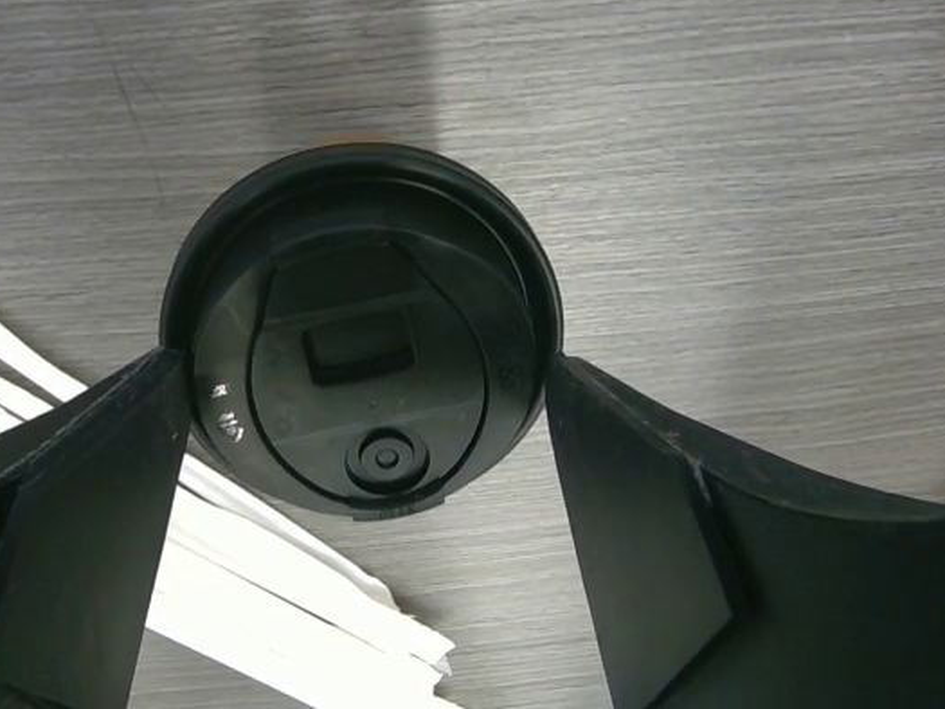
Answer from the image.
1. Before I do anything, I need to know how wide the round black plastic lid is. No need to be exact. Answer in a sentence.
Width-wise, the round black plastic lid comes in at 8 cm.
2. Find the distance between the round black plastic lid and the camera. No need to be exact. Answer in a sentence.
The picture puts the round black plastic lid at a depth of 14 cm.
